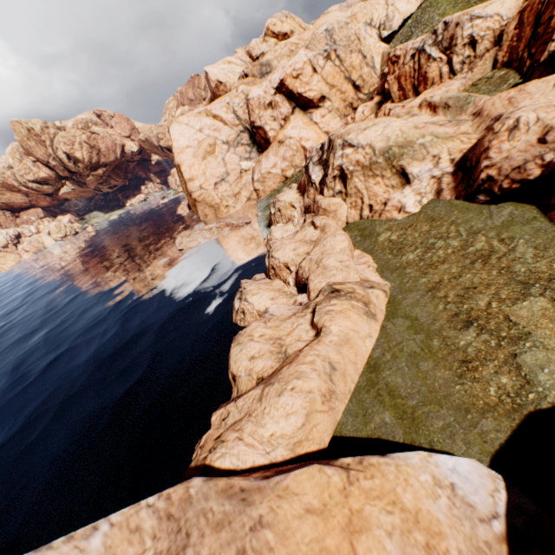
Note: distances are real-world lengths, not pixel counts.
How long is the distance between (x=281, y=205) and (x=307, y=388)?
2749 centimetres

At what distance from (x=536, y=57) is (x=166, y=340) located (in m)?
42.8

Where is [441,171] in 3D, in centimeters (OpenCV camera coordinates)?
(1213, -784, 2048)

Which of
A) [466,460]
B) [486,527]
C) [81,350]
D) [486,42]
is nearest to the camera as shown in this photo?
[486,527]

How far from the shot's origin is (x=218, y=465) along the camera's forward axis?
862 centimetres

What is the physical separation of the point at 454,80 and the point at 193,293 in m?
40.6

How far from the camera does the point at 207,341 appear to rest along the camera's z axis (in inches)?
898

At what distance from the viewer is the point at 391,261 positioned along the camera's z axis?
18812 mm

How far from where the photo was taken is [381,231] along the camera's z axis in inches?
865

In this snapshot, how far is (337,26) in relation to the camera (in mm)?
53188

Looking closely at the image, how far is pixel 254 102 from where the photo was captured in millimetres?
56312

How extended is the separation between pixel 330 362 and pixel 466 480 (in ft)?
17.1

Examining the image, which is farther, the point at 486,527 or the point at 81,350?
the point at 81,350

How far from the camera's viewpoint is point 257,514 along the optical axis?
256 inches

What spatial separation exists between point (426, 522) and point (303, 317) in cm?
943

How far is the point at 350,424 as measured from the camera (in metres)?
12.3

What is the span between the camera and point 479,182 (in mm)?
17281

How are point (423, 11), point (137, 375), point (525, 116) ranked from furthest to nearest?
point (423, 11)
point (137, 375)
point (525, 116)

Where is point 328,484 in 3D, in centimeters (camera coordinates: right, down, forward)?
(134, 545, 731)

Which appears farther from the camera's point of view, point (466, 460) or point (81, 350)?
point (81, 350)

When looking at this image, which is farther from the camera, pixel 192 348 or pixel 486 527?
pixel 192 348

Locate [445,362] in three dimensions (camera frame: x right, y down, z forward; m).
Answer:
(7.22, 3.68, 11.95)

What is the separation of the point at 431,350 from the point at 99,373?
26.3 metres
